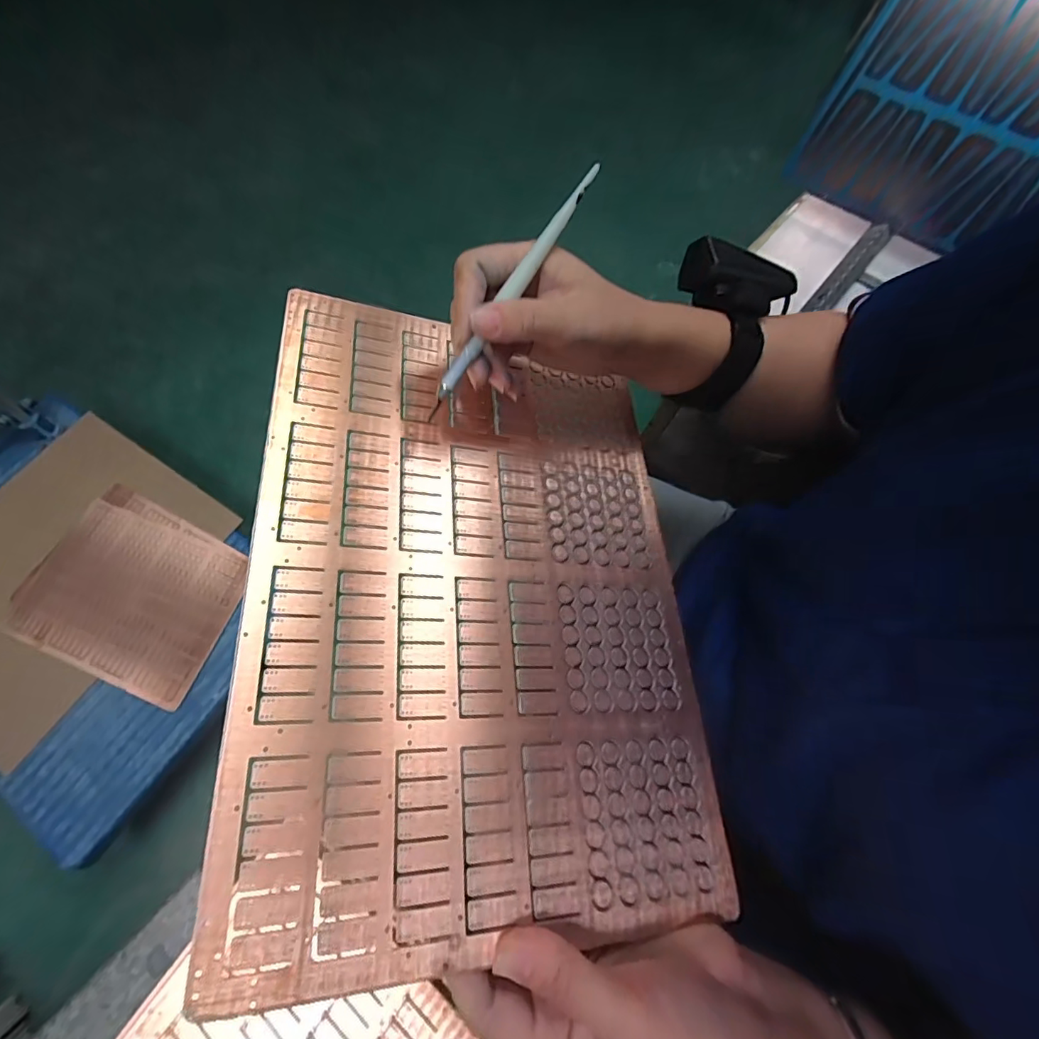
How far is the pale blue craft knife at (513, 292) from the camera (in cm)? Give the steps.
Edge pixels: (599, 166), (437, 398)
Real size parallel to the image plane ~ 14.5 cm
Size in pixels = sqrt((599 - 437)**2 + (398 - 166)**2) = 283 px
Focal length ~ 510 px
Depth = focal length * real size / size in pixels = 510 * 14.5 / 283 = 26.1 cm
